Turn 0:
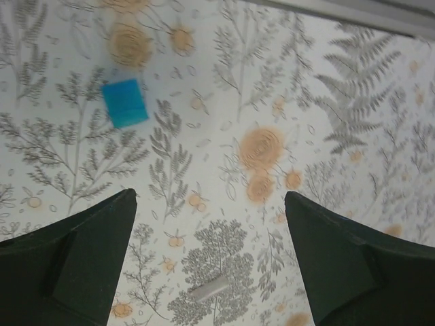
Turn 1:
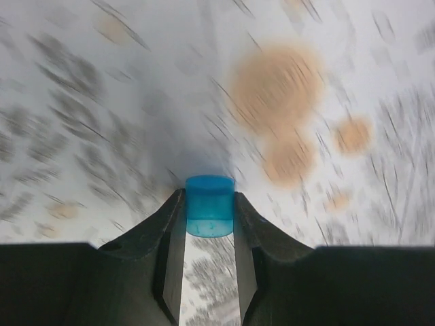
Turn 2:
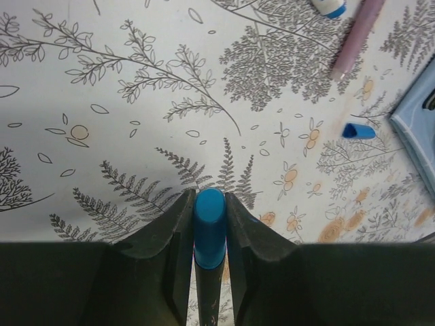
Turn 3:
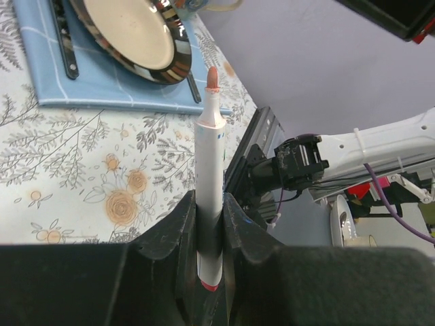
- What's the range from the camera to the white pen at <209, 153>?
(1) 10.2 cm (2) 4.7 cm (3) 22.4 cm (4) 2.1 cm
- (1)
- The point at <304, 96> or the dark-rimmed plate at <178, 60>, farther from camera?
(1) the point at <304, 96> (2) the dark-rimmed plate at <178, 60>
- (1)
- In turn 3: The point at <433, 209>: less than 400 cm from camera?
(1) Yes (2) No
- (1)
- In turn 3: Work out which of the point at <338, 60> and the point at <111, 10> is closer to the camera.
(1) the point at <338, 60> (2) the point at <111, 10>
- (2)
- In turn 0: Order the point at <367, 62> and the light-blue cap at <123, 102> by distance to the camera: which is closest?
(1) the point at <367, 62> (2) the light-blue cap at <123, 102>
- (2)
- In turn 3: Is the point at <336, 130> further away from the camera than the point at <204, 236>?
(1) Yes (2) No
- (1)
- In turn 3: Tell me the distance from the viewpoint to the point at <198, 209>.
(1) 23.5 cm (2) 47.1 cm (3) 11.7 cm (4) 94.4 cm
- (3)
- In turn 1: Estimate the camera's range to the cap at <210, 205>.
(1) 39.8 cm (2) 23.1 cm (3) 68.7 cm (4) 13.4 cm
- (4)
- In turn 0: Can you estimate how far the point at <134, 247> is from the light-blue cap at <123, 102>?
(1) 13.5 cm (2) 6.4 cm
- (1)
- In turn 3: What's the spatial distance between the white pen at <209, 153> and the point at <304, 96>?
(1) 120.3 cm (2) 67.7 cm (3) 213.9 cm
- (2)
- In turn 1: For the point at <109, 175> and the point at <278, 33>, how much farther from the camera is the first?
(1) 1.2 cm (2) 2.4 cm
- (2)
